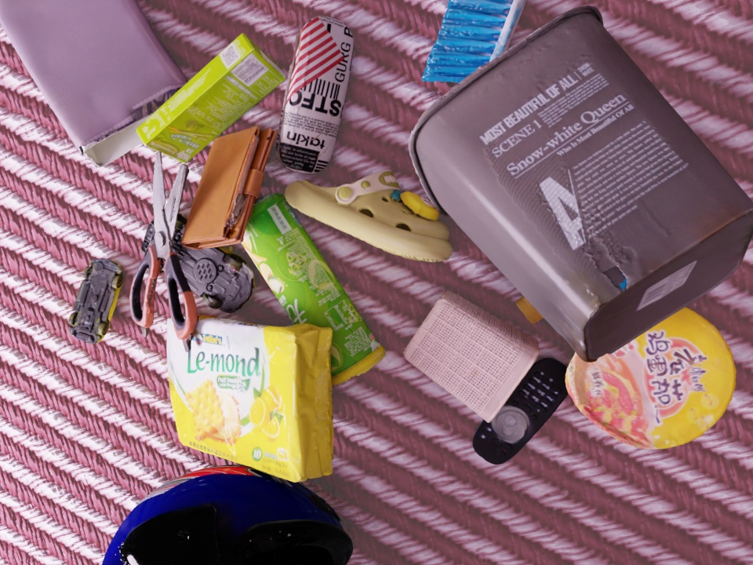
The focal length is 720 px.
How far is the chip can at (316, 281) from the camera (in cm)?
79.4
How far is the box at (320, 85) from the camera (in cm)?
78.5
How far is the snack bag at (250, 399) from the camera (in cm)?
79.2
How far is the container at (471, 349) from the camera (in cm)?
75.5
